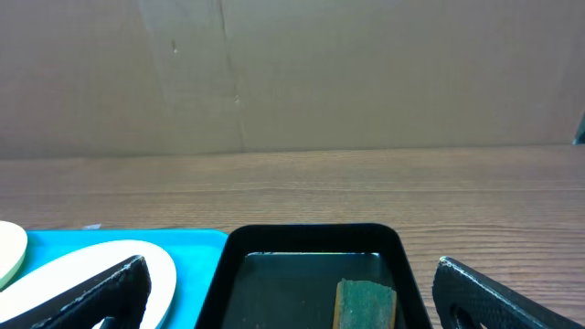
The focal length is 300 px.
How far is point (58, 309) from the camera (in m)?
0.061
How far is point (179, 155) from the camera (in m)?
0.668
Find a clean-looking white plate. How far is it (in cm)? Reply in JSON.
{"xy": [71, 269], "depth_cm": 33.9}
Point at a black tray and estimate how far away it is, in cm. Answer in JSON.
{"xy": [285, 261], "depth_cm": 34.6}
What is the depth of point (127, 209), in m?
0.478
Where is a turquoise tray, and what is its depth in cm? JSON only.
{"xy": [194, 246], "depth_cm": 38.2}
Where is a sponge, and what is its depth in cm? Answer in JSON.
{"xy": [364, 298], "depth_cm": 26.4}
